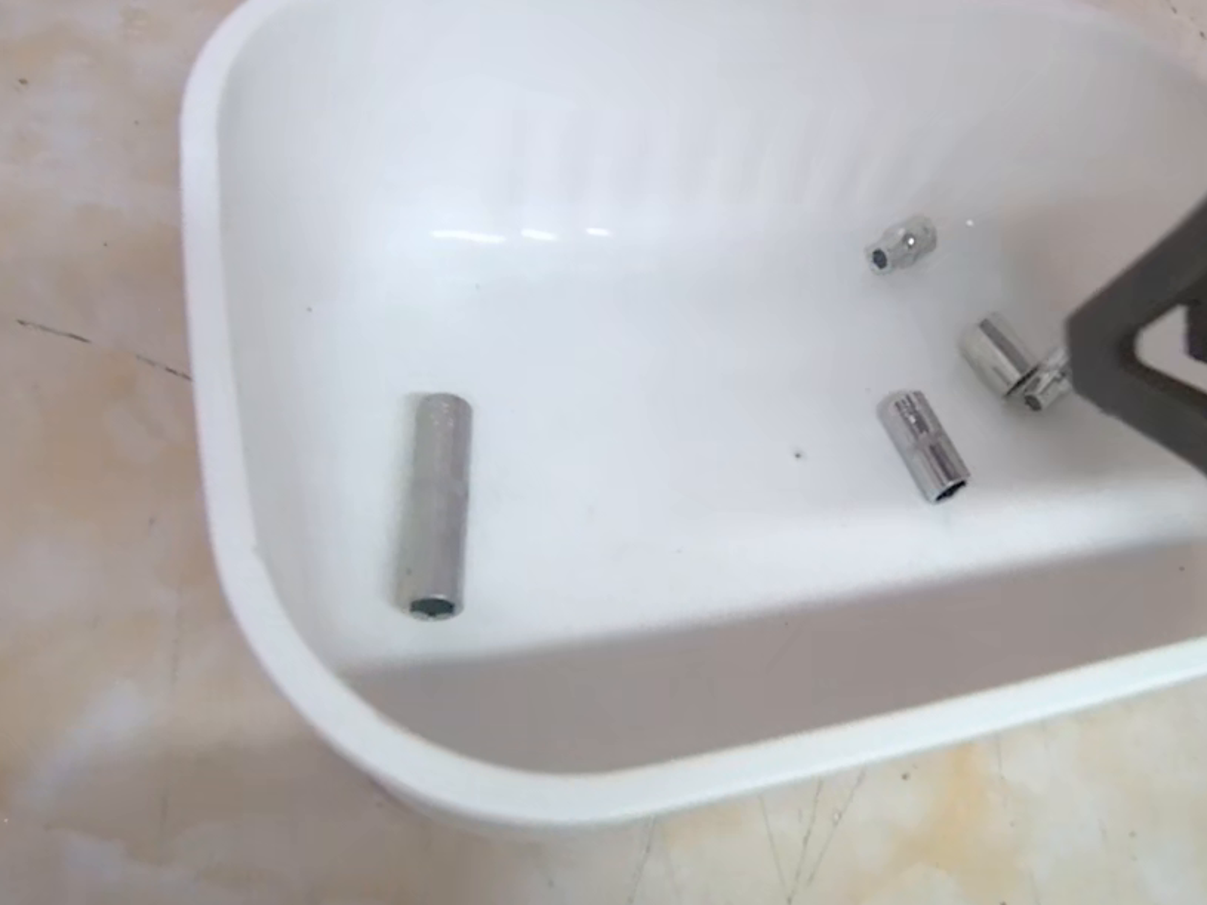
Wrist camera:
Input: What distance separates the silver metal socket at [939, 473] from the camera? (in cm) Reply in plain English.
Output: Roughly 25.3 cm.
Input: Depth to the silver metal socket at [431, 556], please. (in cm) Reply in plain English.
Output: Approximately 19.8 cm.
